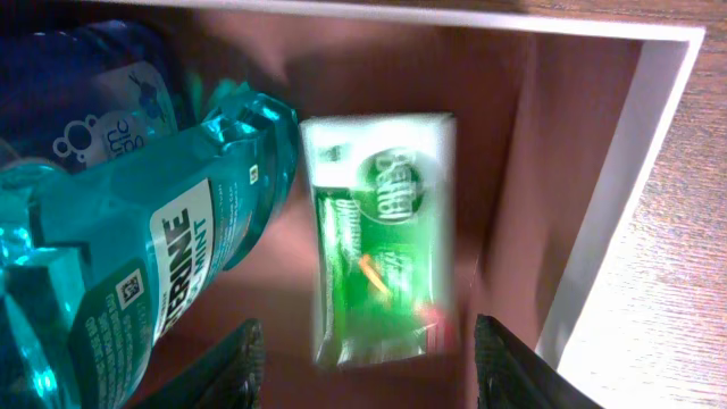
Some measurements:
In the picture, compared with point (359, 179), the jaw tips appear lower.
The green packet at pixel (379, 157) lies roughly 7 cm from the fingertips.
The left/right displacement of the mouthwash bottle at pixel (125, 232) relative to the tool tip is 5 cm left.
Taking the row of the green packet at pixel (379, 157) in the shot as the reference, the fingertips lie below it.
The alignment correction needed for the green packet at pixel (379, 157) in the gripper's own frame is 1 cm right and 3 cm up.
